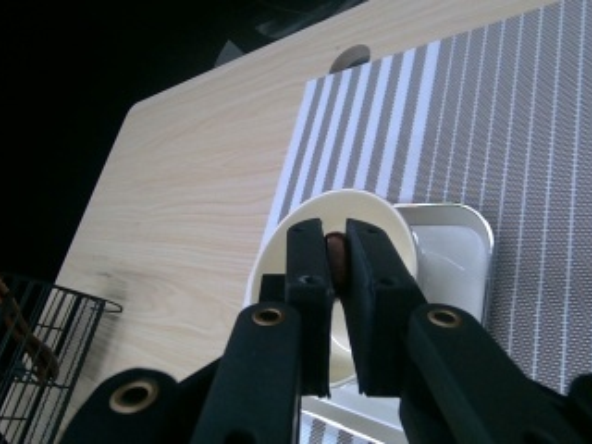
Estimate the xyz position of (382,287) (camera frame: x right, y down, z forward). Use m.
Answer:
(0.016, 0.012, 0.076)

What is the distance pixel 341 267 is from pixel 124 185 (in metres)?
0.639

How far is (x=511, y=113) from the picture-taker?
0.917 ft

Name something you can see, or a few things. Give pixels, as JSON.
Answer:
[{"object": "bowl", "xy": [280, 248]}, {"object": "handle", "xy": [335, 258]}]

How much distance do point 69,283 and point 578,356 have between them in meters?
0.692

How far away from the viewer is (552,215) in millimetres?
238

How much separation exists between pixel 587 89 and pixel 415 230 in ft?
0.451

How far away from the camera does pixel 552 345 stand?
21.4 cm

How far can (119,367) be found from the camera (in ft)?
1.543

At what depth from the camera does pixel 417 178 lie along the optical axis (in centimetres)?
30.8

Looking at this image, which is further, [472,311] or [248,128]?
[248,128]

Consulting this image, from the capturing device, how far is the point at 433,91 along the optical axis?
329 mm

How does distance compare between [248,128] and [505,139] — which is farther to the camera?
[248,128]

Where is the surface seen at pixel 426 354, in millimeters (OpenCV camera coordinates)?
(21, 21, 65)

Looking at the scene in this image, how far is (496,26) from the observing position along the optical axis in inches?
12.40

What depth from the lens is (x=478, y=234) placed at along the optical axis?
257 mm

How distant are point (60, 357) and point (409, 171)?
0.550m

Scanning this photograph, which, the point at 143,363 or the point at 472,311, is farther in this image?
the point at 143,363
